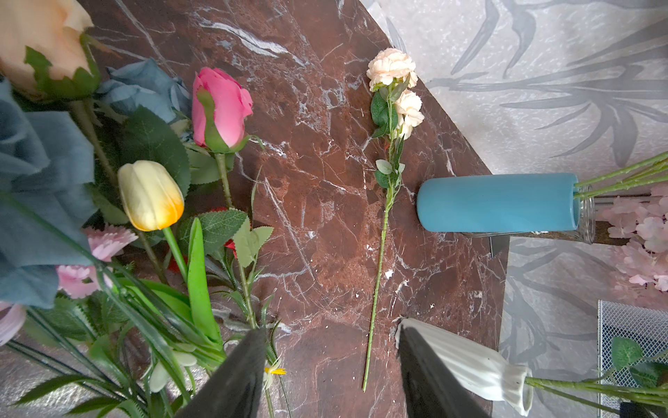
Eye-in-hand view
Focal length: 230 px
Reading the image from its top edge downward, does the pale peach spray at pixel (392, 72) come before the white ribbed vase at pixel (477, 366)? Answer: Yes
Turn the image a quarter turn counterclockwise. Which of the pale peach spray at pixel (392, 72) or the white ribbed vase at pixel (477, 366) would then be further left? Answer: The pale peach spray
